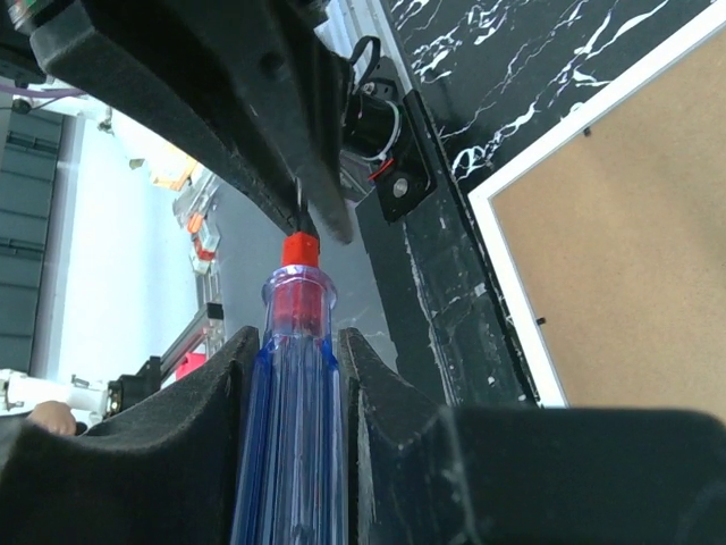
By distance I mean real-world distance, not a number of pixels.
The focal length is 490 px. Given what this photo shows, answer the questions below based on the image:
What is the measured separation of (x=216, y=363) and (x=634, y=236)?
29.7cm

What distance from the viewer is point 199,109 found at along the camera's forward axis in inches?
6.11

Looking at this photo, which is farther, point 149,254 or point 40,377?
point 149,254

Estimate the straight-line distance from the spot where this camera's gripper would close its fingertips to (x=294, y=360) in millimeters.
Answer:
22

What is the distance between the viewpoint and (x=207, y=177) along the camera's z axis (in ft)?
3.066

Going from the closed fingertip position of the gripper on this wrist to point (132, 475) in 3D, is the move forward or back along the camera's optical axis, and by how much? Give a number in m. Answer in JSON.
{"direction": "back", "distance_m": 0.102}

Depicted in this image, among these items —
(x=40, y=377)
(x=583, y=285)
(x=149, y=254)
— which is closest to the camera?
(x=583, y=285)

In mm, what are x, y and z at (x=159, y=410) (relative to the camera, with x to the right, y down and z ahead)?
(-34, 23, 79)

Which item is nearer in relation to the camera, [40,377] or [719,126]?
[719,126]

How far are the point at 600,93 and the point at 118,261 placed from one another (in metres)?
2.391

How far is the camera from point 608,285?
0.328 meters

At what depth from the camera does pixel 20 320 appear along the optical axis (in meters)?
1.937

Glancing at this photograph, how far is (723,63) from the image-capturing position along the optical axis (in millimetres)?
299

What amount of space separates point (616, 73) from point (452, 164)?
5.88 inches

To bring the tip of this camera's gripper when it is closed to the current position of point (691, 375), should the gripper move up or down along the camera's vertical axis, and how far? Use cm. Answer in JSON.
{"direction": "down", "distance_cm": 3.8}

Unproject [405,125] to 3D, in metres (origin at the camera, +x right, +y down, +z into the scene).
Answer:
(0.043, -0.152, 0.516)

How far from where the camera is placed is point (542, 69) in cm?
40.6

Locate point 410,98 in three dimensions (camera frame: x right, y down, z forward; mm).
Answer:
(49, -185, 529)

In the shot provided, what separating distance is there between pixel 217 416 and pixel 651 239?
30.9 centimetres

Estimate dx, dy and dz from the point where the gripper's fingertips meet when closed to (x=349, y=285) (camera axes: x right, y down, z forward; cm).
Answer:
(0.4, -0.4, 41.3)

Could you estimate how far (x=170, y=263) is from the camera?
2452 millimetres

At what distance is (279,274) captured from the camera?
149mm

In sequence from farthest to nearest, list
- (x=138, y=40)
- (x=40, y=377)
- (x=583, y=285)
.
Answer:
(x=40, y=377)
(x=583, y=285)
(x=138, y=40)

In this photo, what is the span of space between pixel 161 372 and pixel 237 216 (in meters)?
0.394

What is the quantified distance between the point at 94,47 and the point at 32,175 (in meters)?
2.693

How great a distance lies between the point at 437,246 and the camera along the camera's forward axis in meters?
0.469

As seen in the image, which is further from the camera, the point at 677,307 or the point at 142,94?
the point at 677,307
